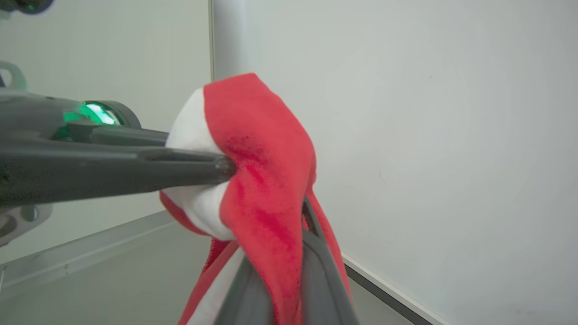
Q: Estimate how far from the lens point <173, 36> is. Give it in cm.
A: 62.6 centimetres.
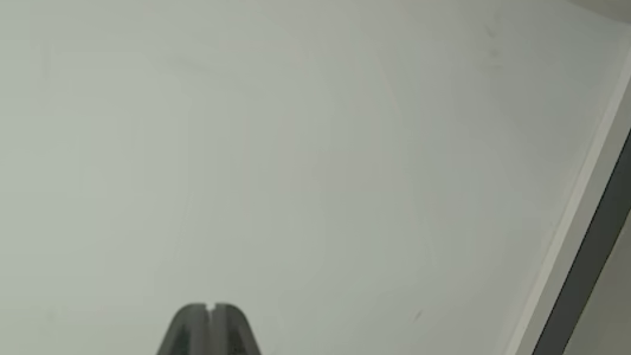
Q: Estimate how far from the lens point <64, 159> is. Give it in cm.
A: 52.2 centimetres.
